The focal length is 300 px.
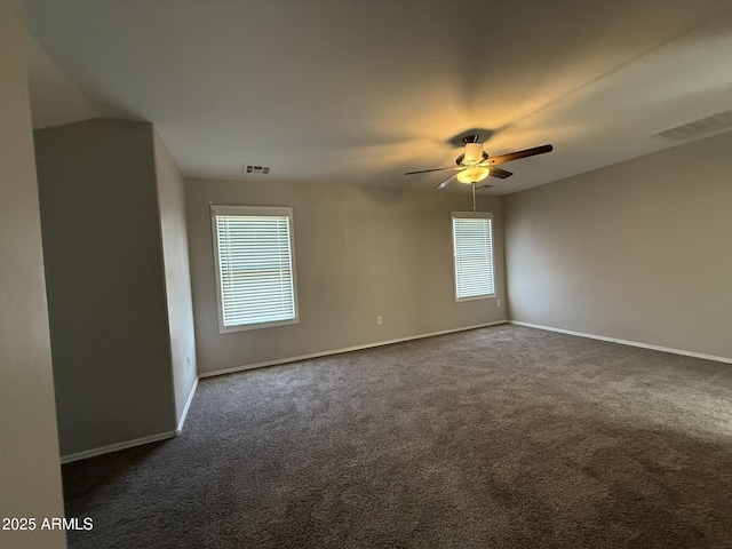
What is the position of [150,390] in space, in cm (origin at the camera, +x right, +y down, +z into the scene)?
(-173, 93, 240)

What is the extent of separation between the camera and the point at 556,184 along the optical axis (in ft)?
16.5

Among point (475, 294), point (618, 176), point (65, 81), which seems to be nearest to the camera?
point (65, 81)

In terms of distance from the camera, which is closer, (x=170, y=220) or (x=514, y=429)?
(x=514, y=429)

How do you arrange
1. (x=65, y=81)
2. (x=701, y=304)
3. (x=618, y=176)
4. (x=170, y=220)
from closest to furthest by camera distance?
(x=65, y=81) < (x=170, y=220) < (x=701, y=304) < (x=618, y=176)

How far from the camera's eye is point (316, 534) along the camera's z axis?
1497 mm

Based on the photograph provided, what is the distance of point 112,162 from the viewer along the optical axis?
2314 millimetres

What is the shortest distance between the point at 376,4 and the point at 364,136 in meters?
1.43

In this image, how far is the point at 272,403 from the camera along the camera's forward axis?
2.99 meters

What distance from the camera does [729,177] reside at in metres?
3.27

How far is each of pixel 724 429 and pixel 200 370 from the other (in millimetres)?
4976

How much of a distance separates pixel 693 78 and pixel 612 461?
2.80 m

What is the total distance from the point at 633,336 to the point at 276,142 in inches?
207

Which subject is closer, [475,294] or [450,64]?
[450,64]

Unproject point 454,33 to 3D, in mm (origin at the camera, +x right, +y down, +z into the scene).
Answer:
(490, -1330, 1657)

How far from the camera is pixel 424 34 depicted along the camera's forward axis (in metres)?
1.65

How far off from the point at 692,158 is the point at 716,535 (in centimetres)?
401

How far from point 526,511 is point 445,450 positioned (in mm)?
614

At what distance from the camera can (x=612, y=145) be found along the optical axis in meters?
3.53

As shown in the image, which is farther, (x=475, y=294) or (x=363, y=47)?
(x=475, y=294)

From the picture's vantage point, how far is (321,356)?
4.40 meters

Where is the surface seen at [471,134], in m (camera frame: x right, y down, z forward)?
(1.03, -1.36, 2.91)

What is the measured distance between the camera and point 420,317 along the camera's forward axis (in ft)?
16.9
